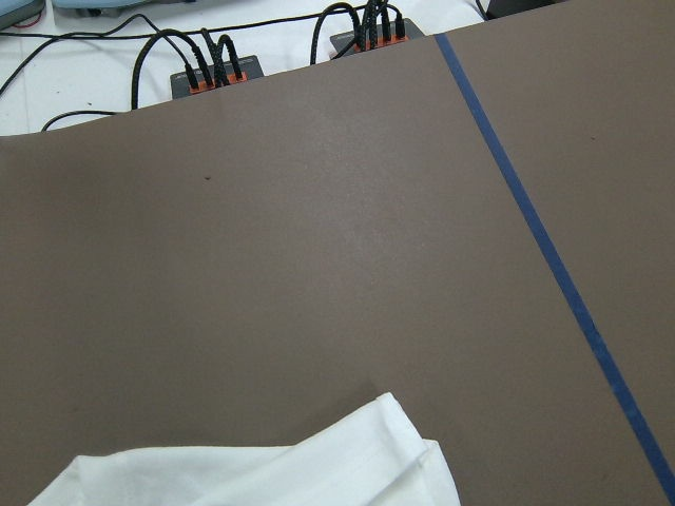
[INFO] camera range to point (364,100) (cm): 38.9
[INFO] point (592,64) depth from viewpoint (cm): 40.2
[INFO] depth reading for point (489,284) (cm): 33.0
